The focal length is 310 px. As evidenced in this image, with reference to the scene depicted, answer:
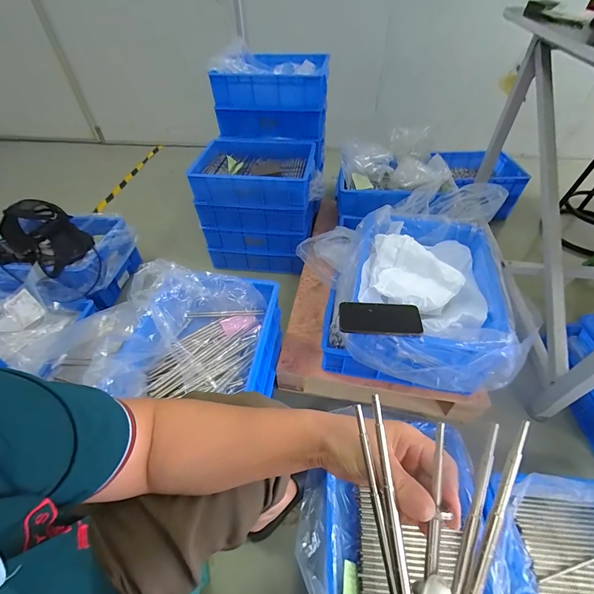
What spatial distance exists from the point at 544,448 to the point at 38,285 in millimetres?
1617

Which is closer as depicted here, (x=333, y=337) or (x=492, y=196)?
(x=333, y=337)

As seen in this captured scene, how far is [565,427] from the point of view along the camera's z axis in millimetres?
834

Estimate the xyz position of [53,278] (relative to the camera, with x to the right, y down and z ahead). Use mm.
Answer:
(-812, -62, 1036)

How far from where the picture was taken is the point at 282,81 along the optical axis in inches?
41.25

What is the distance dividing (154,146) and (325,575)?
99.10 inches

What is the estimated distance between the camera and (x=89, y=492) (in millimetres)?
266

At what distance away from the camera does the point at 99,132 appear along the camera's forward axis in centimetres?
218.7

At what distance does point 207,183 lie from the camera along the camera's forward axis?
1.025 m

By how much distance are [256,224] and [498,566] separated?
1.058m

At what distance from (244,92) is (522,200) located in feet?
4.334

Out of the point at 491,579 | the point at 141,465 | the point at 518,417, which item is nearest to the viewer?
the point at 141,465

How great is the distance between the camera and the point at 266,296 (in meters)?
0.823

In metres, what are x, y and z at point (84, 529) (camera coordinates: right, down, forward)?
(-0.159, 0.174, 0.233)

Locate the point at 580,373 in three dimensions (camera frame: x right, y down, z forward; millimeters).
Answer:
(653, 176, 716)

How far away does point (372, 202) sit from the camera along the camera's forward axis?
3.710ft

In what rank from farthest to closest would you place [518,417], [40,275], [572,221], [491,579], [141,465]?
[572,221] → [40,275] → [518,417] → [491,579] → [141,465]

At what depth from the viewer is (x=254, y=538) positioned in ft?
2.204

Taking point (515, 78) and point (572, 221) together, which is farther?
point (572, 221)

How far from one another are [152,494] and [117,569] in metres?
0.082

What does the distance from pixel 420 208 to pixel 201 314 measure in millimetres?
790

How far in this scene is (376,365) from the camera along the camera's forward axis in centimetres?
65.8
